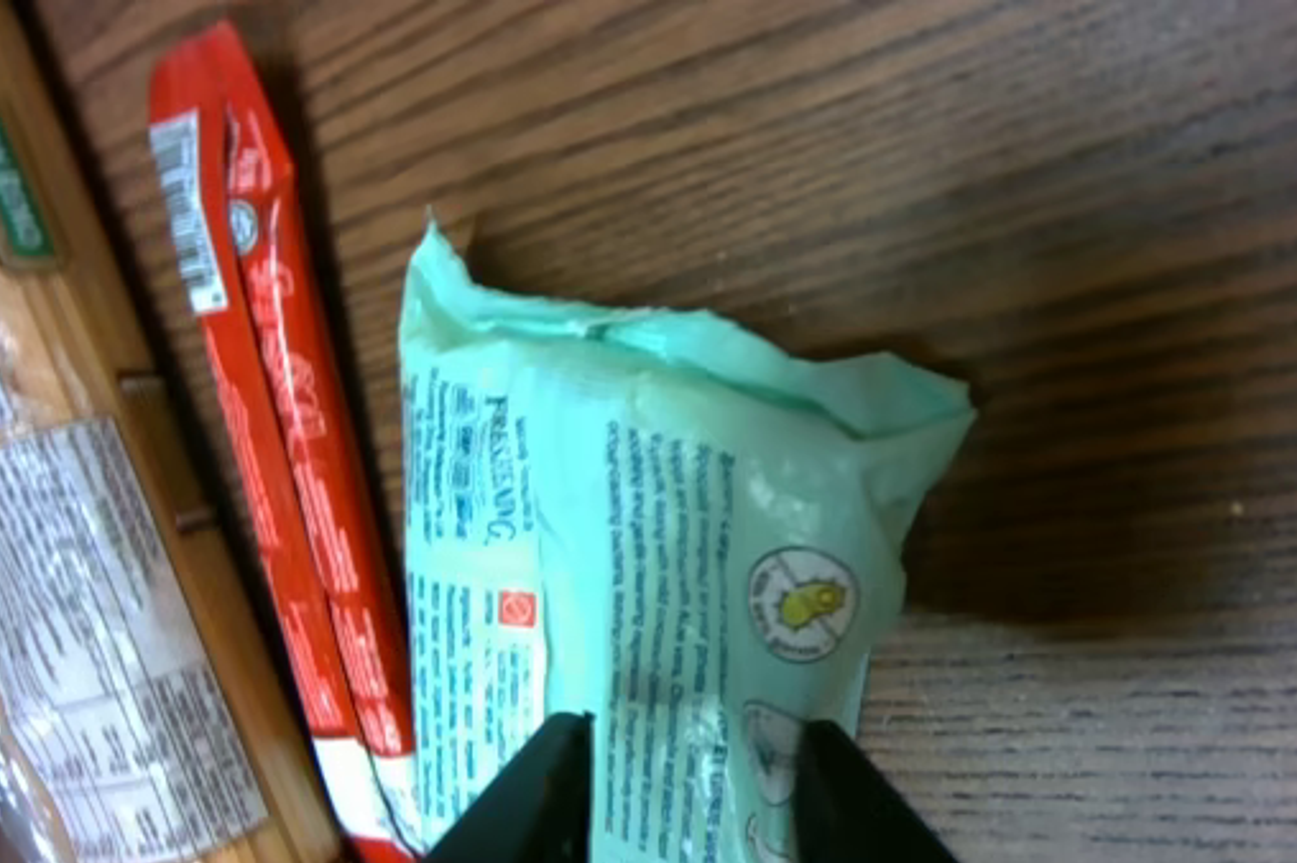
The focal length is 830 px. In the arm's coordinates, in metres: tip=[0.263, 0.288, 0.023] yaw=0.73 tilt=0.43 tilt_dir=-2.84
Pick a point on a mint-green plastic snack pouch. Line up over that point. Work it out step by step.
Mint-green plastic snack pouch: at (654, 460)
Where the gripper would land: (698, 759)
Error right in the picture ≈ -0.007 m
Error up in the picture ≈ 0.034 m
Picture right, in the arm's axes = (cos(yaw), sin(yaw)) = (cos(0.73), sin(0.73)) = (0.745, 0.667)
Picture up, in the arm's axes = (-sin(yaw), cos(yaw)) = (-0.667, 0.745)
Move = error right · picture right + error up · picture up = -0.007 · (0.745, 0.667) + 0.034 · (-0.667, 0.745) = (-0.028, 0.021) m
New position = tip + move = (0.263, 0.288) + (-0.028, 0.021) = (0.235, 0.309) m
Length of the move = √((-0.028)² + 0.021²) = 0.035 m
Lined up already (within 0.02 m)? 0.035 ≥ 0.02, so no
